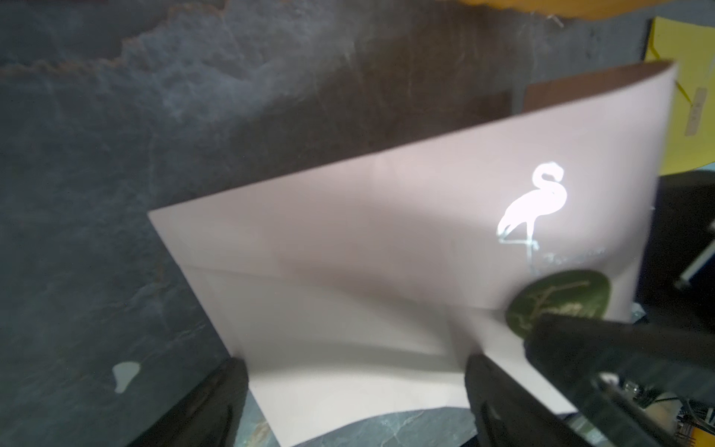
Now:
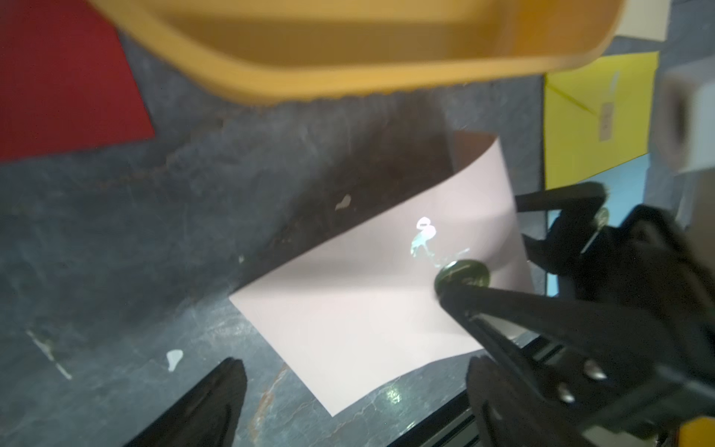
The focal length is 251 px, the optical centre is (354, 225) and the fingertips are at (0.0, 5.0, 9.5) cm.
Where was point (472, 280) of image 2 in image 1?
[580, 309]
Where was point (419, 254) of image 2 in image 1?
[511, 239]
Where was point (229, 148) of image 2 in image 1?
[231, 48]
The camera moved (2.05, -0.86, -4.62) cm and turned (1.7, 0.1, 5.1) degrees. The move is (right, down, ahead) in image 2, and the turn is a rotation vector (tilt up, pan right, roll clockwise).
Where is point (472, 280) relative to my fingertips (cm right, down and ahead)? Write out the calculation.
Same point in image 1: (580, 309)
Lens distortion: small
Without the rotation = (580, 309) rotated by (-1.7, -0.1, -5.1) degrees = (588, 297)
Disparity in x = 588 - 472 = 116 px
Pixels from centre = 588 - 354 = 234 px
Depth = (focal length * move right - pixels from centre * move ahead) / disparity = (251 * 2.05 - 234 * (-4.62)) / 116 = (514.55 - (-1081.08)) / 116 = 1595.63 / 116 = 13.8 cm
Right of the camera = (x - centre x) * depth / focal length = (472 - 354) * 13.8 / 251 = 6.5 cm
Down from the camera = (y - centre y) * depth / focal length = (280 - 225) * 13.8 / 251 = 3.0 cm
From the fingertips = (right, down, depth) - fingertips = (6.5, 3.0, 13.8) - (0.0, 5.0, 9.5) = (6.5, -2.0, 4.3) cm
Is that point where the fingertips would close? no
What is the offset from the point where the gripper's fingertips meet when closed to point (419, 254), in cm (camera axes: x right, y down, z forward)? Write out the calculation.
Same point in image 1: (511, 239)
Lens distortion: small
Without the rotation = (511, 239) rotated by (-1.7, -0.1, -5.1) degrees = (512, 232)
Disparity in x = 512 - 419 = 93 px
Pixels from centre = 512 - 354 = 158 px
Depth = (focal length * move right - pixels from centre * move ahead) / disparity = (251 * 2.05 - 158 * (-4.62)) / 93 = (514.55 - (-729.96)) / 93 = 1244.51 / 93 = 13.4 cm
Right of the camera = (x - centre x) * depth / focal length = (419 - 354) * 13.4 / 251 = 3.5 cm
Down from the camera = (y - centre y) * depth / focal length = (254 - 225) * 13.4 / 251 = 1.5 cm
From the fingertips = (right, down, depth) - fingertips = (3.5, 1.5, 13.4) - (0.0, 5.0, 9.5) = (3.5, -3.5, 3.9) cm
Is that point where the fingertips would close? no
